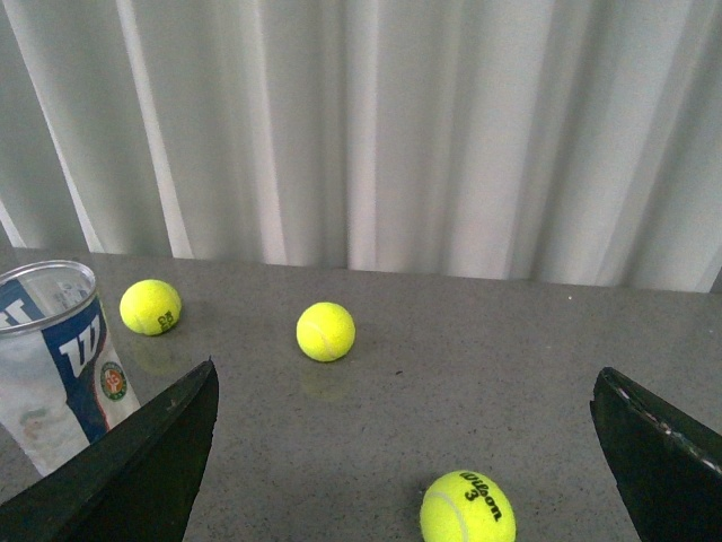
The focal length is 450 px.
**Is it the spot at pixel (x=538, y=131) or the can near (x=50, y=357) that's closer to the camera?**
The can near (x=50, y=357).

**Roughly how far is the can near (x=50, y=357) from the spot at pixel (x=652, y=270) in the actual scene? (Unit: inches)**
30.9 inches.

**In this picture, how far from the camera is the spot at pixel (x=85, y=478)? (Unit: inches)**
2.6 inches.

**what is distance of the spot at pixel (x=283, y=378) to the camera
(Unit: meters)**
0.505 meters.

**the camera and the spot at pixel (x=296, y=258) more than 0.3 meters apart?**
Yes.

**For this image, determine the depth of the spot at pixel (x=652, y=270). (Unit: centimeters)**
70.6 centimeters.

